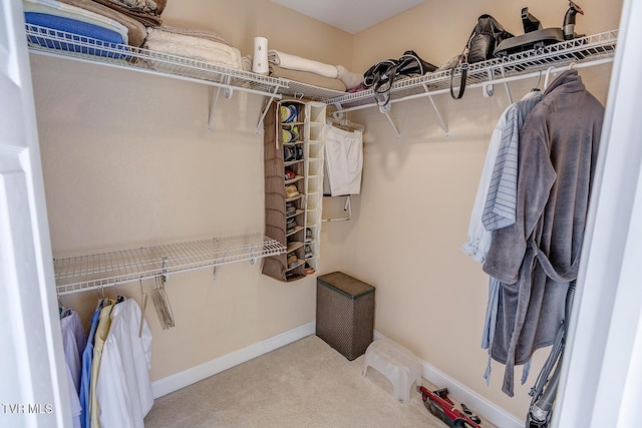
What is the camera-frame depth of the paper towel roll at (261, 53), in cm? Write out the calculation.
Edge pixels: (260, 36), (260, 74)
Actual span parallel to the image plane ≈ 20.7 cm
Apparent span = 74 - 36 = 38 px
Focal length ≈ 300 px
Depth = focal length * actual span / apparent span = 300 * 20.7 / 38 = 163.4 cm
